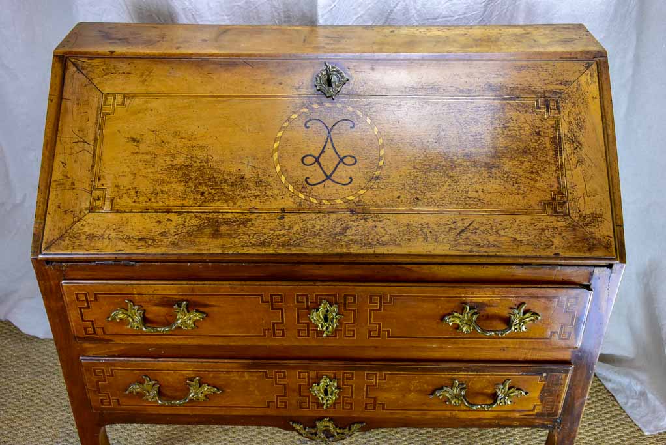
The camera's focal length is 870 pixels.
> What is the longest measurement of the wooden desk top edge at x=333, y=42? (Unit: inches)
36 inches
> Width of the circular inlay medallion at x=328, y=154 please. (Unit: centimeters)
18 centimeters
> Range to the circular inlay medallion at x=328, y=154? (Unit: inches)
55 inches
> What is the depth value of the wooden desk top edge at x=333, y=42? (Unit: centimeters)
148 centimeters
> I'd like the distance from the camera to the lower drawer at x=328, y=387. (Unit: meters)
1.46 meters
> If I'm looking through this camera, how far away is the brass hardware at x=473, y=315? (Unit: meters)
1.37 meters
